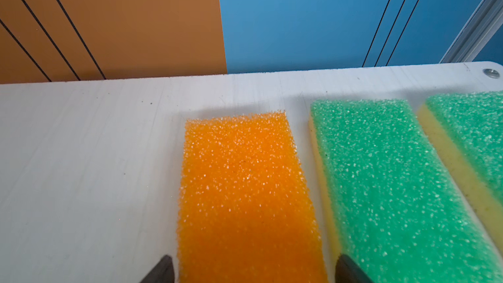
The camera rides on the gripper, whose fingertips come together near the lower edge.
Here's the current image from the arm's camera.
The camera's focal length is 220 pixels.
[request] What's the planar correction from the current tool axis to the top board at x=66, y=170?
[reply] left 12.6 cm, up 0.4 cm
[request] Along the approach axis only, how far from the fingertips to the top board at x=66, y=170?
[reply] about 6.6 cm
